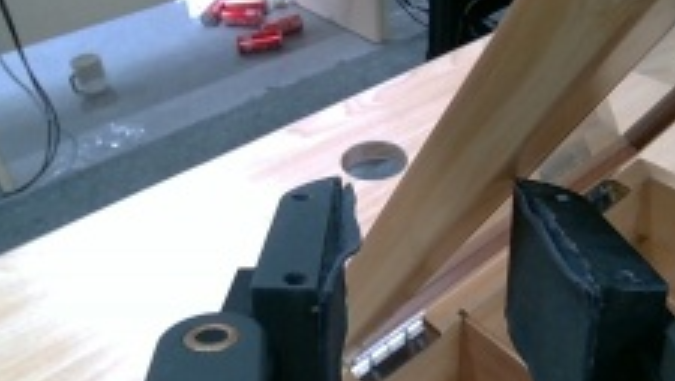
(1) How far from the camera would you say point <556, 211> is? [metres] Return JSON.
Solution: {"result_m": 0.090}
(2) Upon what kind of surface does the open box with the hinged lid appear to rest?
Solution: A light wooden tabletop.
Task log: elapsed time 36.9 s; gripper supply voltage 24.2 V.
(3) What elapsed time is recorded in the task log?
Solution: 36.9 s
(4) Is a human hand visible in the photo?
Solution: No, none is visible.
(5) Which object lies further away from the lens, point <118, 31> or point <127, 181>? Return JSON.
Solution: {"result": "point <118, 31>"}
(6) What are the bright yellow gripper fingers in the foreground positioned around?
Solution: The gripper fingers are black rather than yellow, and they are positioned on either side of the raised lid.
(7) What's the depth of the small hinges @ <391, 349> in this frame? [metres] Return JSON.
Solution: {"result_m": 0.257}
